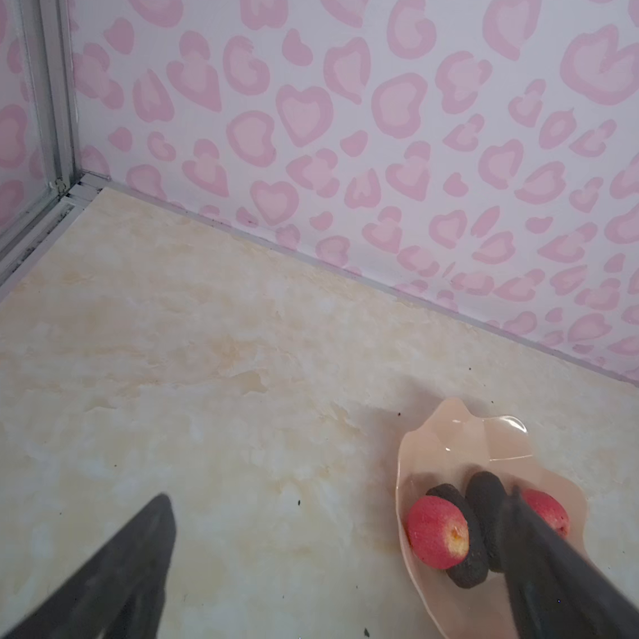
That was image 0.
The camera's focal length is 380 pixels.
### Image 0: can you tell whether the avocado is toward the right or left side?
right

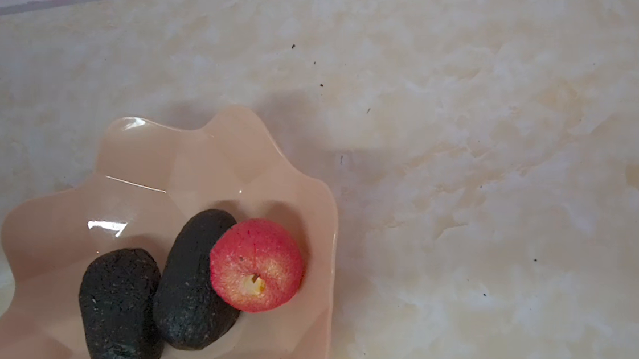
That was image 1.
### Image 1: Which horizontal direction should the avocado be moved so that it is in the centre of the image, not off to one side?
right

